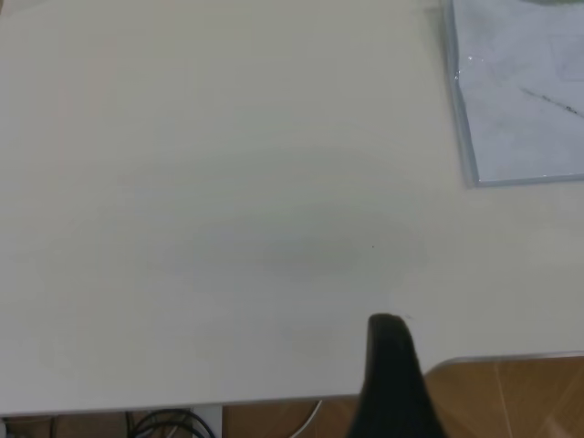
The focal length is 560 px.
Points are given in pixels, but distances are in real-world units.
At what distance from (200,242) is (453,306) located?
8.82 inches

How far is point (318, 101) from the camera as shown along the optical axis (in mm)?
562

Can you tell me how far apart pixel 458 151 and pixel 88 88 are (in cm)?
37.2

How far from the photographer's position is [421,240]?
49.6cm

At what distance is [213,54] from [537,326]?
1.333ft

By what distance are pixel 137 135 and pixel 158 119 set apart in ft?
0.085

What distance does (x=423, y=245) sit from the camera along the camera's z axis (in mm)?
494

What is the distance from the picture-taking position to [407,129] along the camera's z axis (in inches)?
21.58

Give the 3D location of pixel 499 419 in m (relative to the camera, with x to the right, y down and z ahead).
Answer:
(0.452, 0.435, 1.267)

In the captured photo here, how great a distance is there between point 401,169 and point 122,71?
30.2cm

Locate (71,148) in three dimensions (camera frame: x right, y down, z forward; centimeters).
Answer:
(-21.7, -7.4, 54.0)

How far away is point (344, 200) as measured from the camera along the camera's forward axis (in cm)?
51.4

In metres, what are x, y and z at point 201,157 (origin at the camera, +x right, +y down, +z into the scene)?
(-0.093, -0.065, 0.534)

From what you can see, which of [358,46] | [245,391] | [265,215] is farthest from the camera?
[358,46]

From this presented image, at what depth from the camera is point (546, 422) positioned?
126.0 cm

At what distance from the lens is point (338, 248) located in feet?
1.616

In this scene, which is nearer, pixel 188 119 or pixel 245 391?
pixel 245 391

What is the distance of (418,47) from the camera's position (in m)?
0.592

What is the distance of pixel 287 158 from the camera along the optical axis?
53.4 cm

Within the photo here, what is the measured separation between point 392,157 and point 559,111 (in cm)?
17.4

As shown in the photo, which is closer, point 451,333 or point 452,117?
point 451,333

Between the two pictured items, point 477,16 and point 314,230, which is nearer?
point 314,230

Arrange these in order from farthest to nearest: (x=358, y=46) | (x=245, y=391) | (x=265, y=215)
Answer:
(x=358, y=46) → (x=265, y=215) → (x=245, y=391)
